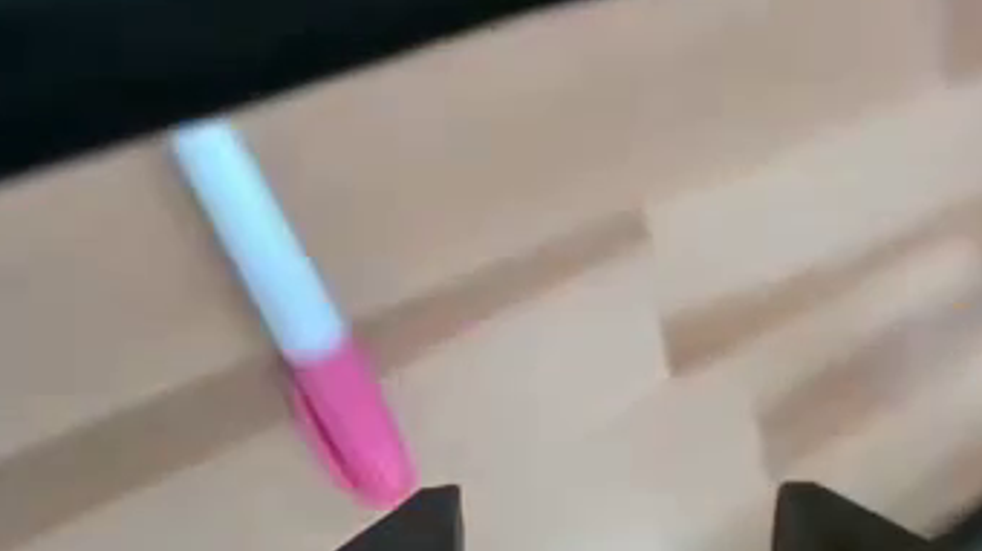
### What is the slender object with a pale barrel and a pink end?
It is a marker with its cap on.

### What left-right and up-down translation of the end effector aligns it with the pink-capped marker at (293, 318), leaving depth alone? Round it.
left 0.05m and up 0.01m

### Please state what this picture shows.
The picture shows a blurred, close view of a capped marker on a wooden surface, with dark gripper tips at the lower edge.

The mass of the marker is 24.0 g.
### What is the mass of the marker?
The mass of the marker is 24.0 g.

### How far away along the pointing direction is the pink-capped marker at (293, 318) from the gripper fingertips? Round it.
0.06m

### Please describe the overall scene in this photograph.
A marker with a white barrel and a pink cap lies on a light wooden surface made of joined strips in varying tones. A black area covers the upper left corner, and dark gripper tips are visible along the bottom edge. The image is somewhat blurred.

